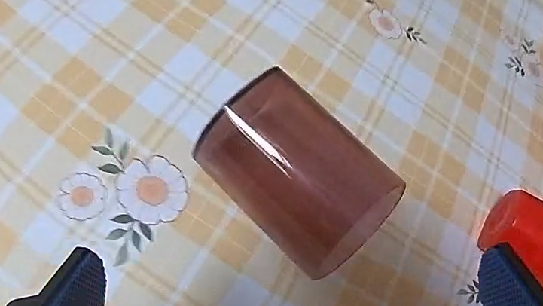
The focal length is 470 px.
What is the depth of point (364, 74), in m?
0.335
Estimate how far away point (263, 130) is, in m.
0.210
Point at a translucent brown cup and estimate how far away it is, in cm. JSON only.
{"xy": [298, 174], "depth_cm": 20.6}
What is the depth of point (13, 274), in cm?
19.5
